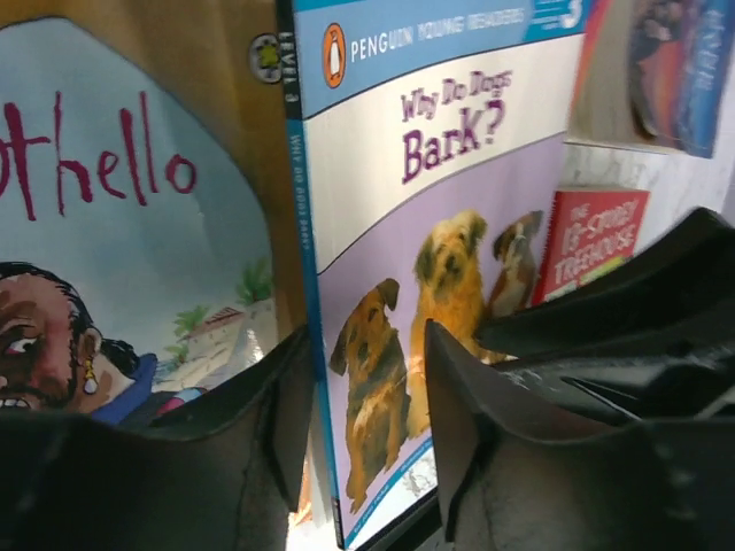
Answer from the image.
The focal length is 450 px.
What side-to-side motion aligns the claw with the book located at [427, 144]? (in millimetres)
Right 20 millimetres.
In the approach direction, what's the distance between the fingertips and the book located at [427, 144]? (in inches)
2.1 inches.
